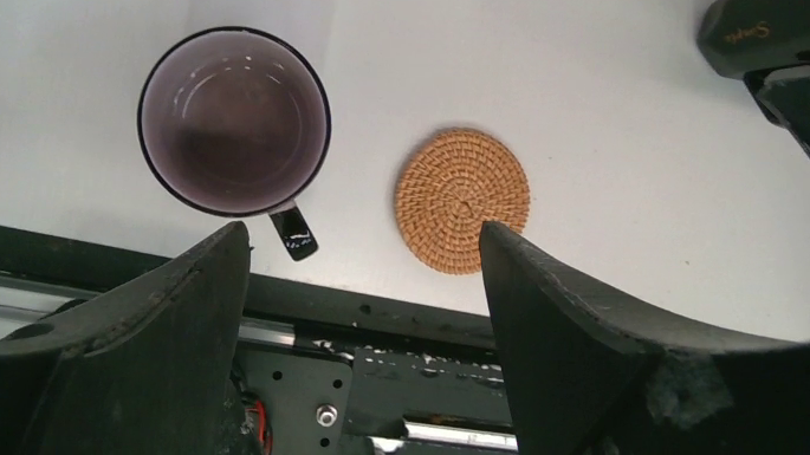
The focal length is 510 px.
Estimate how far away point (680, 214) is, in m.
0.390
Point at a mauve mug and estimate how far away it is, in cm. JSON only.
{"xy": [233, 105], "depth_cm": 32.1}
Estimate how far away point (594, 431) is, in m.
0.075
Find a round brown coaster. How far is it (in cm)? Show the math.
Position in the image: (462, 182)
Edges: (410, 247), (510, 152)
Apparent size = √((510 − 410)² + (247 − 152)²) = 138 px
Real size ≈ 9.8 cm
Depth = focal length × real size / apparent size = 510 × 9.8 / 138 = 36.2 cm
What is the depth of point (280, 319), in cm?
34.3
